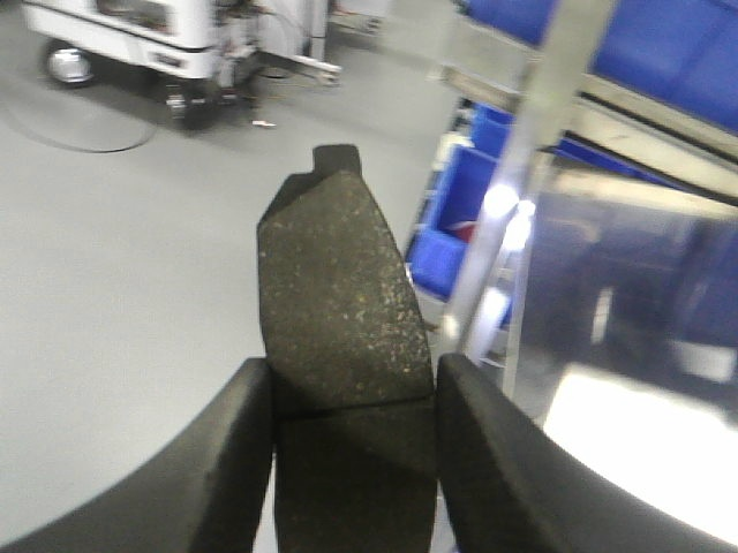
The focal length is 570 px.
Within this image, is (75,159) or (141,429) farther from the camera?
(75,159)

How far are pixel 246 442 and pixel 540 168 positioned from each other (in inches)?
27.78

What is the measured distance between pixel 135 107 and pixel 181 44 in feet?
1.42

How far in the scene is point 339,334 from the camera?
0.12 meters

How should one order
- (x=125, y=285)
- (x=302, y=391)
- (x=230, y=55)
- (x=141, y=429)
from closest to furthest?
(x=302, y=391)
(x=141, y=429)
(x=125, y=285)
(x=230, y=55)

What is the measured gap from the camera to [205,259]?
167.7cm

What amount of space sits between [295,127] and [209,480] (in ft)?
7.43

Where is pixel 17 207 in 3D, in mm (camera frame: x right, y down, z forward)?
(-1022, -135, 1732)

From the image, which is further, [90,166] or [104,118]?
[104,118]

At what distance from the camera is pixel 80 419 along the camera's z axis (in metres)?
1.27

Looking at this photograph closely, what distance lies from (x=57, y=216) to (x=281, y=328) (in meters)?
1.83

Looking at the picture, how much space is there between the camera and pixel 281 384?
0.12 metres

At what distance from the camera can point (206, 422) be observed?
0.09 m

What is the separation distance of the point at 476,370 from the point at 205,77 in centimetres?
208.2

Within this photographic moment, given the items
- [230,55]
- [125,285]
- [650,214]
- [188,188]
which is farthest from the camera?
[230,55]

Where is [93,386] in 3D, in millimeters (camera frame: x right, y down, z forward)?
(-612, 314, 1338)

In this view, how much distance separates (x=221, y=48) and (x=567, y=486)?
2.18m

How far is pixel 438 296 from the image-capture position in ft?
3.93

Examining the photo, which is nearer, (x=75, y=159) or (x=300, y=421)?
(x=300, y=421)

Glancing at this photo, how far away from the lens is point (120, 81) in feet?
7.28

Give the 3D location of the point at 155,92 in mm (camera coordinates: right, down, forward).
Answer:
(-775, -617, 2205)

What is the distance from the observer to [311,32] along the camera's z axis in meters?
2.47

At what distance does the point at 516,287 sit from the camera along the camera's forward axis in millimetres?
554
